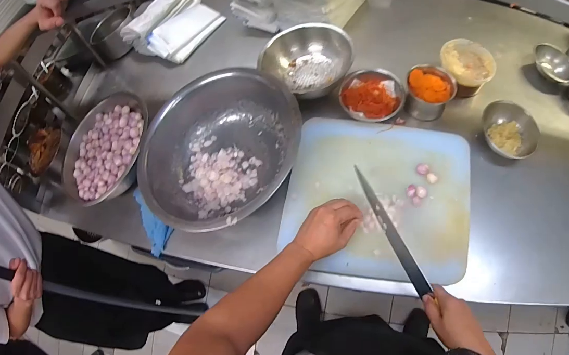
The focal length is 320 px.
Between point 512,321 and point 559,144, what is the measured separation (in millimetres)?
1030

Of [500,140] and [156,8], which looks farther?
[156,8]

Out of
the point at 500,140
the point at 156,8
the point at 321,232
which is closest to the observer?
the point at 321,232

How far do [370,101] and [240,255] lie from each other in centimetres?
46.5

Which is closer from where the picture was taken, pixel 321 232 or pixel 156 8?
pixel 321 232

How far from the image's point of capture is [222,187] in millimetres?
732

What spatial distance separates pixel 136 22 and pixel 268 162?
2.528 ft

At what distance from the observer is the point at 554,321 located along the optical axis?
1.07m

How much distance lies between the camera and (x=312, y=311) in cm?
132.5

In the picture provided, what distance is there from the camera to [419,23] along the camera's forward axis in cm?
109.0

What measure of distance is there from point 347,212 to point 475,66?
499 millimetres

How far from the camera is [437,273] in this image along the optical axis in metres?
0.55

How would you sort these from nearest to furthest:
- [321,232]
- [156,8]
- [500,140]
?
[321,232], [500,140], [156,8]

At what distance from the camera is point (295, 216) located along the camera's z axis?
0.66 metres

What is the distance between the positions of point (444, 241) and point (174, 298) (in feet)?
4.55

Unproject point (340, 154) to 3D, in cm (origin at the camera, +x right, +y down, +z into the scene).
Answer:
(12.0, -5.0, 68.4)

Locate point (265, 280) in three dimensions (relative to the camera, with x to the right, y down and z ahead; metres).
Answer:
(-0.034, 0.160, 0.490)

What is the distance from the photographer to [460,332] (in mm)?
378

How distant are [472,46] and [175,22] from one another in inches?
36.67

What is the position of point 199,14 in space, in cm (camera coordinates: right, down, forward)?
(-32.5, -56.7, 99.9)

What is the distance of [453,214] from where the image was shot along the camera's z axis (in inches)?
22.93

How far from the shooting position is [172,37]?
94.4 cm

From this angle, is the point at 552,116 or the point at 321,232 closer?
the point at 321,232
